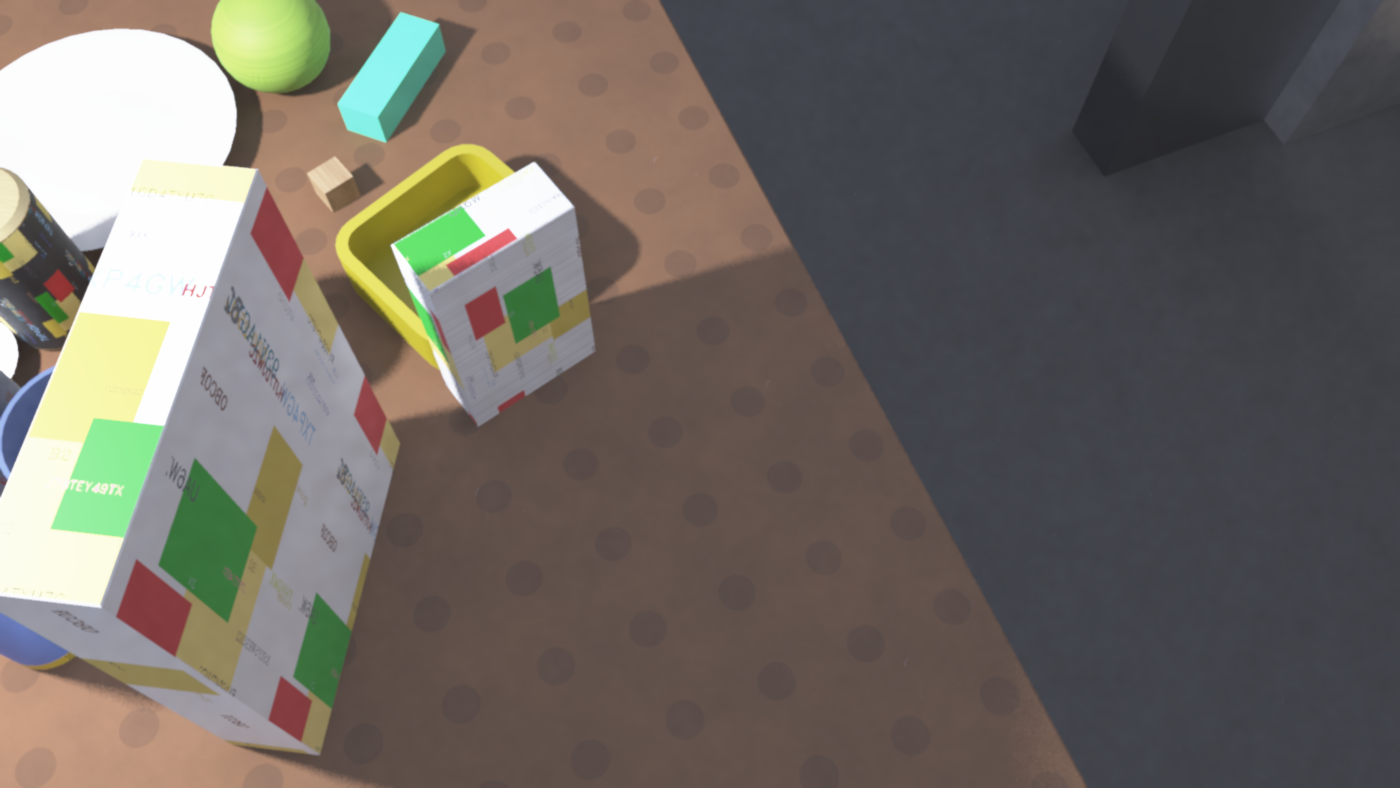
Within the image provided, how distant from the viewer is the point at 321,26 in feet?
2.88

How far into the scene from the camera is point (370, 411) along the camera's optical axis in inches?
27.99

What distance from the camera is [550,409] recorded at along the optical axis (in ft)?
2.59

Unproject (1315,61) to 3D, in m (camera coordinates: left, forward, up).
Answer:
(-0.921, 1.790, 0.497)

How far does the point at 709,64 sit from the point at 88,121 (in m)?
1.24

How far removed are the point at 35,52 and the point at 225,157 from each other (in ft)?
0.62

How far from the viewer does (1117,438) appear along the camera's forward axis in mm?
1678

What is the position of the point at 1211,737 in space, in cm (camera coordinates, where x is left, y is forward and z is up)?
(-63.7, 149.1, -42.8)

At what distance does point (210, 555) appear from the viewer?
1.698ft

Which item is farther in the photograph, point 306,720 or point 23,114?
point 23,114

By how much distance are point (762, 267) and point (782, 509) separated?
0.18 m

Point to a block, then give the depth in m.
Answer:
[392,77], 0.882 m

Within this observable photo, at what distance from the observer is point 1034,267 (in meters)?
1.81

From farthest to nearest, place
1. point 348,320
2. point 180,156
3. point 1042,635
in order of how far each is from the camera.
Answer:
point 1042,635 → point 180,156 → point 348,320

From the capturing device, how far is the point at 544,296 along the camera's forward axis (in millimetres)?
714

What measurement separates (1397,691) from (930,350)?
0.74 meters

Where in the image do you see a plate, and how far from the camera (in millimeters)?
(108, 120), 893 millimeters

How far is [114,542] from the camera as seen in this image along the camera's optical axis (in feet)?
1.46

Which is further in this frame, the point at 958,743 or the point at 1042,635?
the point at 1042,635
